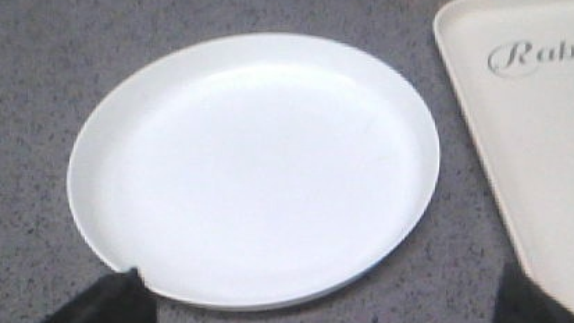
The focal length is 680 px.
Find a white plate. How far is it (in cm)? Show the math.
Location: (256, 166)
Opposite edges: (68, 171), (437, 171)
Apparent size = 437 - 68 = 369 px
Real size ~ 18.1 cm
Depth = focal length * real size / apparent size = 680 * 18.1 / 369 = 33.4 cm
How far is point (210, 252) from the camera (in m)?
0.321
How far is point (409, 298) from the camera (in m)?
0.300
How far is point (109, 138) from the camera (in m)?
0.363
